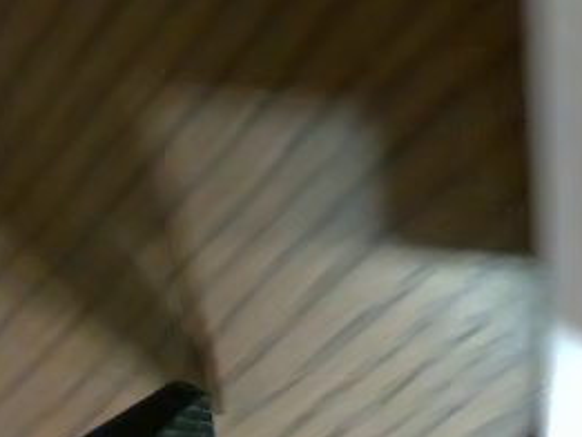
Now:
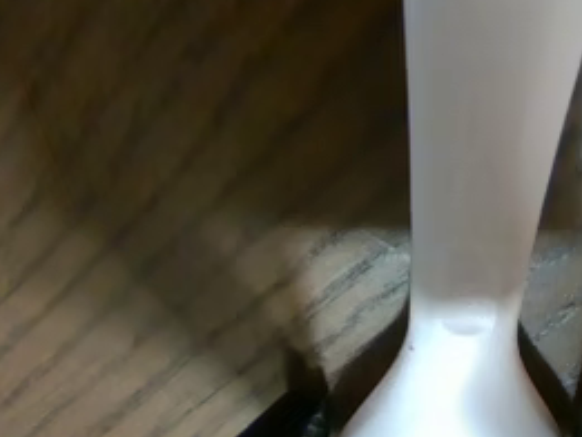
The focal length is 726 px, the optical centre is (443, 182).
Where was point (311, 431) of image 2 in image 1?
on the gripper
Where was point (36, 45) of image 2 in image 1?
[86, 283]
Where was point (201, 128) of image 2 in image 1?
[205, 339]
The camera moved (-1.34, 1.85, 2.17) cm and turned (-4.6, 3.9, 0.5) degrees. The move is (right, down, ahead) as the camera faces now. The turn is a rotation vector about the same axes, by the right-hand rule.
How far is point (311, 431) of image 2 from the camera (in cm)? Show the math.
Match in image 1: it moves with the camera, so can't triangulate
Depth by eye ~ 9.1 cm
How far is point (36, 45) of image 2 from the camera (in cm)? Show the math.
Match in image 1: (86, 283)
Lens distortion: small
Without the rotation = (86, 283) rotated by (4.6, -3.9, -0.5) degrees = (26, 230)
Parallax in y = 230 - 45 = 185 px
Pixels from centre = 230 - 182 = 48 px
Depth = (focal length * move down - pixels from centre * move ahead) / parallax = (726 * 1.85 - 48 * 2.17) / 185 = (1343.1 - 104.16) / 185 = 1238.94 / 185 = 6.7 cm
